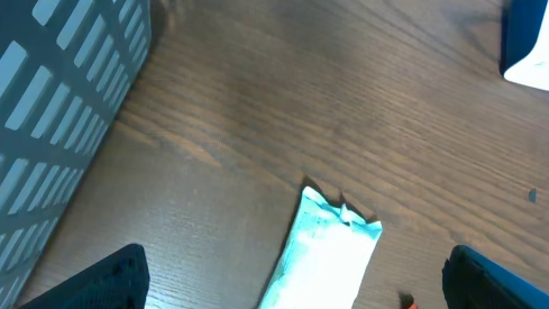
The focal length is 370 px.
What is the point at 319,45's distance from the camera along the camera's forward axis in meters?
0.37

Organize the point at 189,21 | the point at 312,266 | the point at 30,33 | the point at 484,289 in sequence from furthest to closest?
the point at 189,21 > the point at 312,266 > the point at 30,33 > the point at 484,289

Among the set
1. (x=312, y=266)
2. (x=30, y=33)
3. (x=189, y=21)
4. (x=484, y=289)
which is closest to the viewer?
(x=484, y=289)

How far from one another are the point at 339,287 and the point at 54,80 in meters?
0.27

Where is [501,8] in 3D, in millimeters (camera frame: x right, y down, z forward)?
(278, -179, 421)

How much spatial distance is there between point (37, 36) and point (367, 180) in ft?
0.99

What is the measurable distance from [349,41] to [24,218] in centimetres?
31.8

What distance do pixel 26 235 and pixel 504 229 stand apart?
1.398 ft

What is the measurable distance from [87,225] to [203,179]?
10.2cm

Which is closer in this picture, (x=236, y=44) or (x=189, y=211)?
(x=189, y=211)

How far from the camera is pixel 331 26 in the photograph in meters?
0.38

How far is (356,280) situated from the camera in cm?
33.5

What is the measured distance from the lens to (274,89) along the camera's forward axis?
1.175 ft

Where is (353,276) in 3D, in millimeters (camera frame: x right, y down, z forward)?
(72, 111, 333)

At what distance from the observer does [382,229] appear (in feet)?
1.18

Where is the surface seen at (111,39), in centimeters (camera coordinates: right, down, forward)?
(-8.8, -6.2, 19.9)

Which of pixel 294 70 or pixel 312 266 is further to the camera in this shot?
pixel 294 70

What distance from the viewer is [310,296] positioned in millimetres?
323

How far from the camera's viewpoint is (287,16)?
0.37m

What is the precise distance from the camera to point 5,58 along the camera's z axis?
0.384 ft

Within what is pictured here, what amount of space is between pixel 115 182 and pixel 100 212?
0.03 m

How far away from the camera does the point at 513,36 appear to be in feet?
1.30
